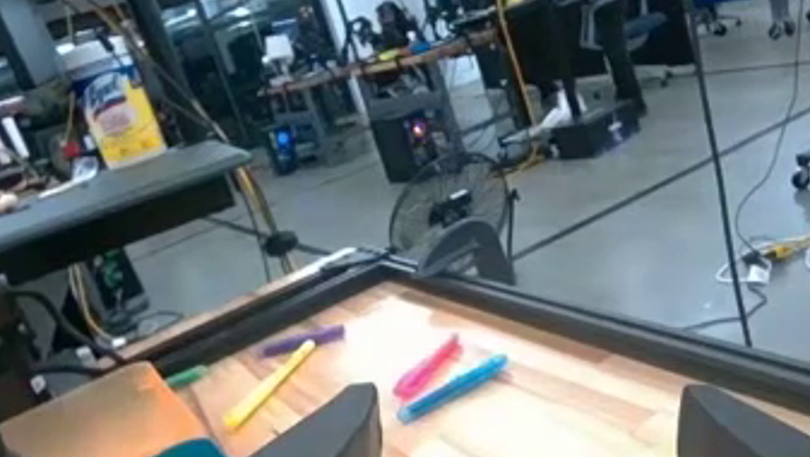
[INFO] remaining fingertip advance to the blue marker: 398 mm
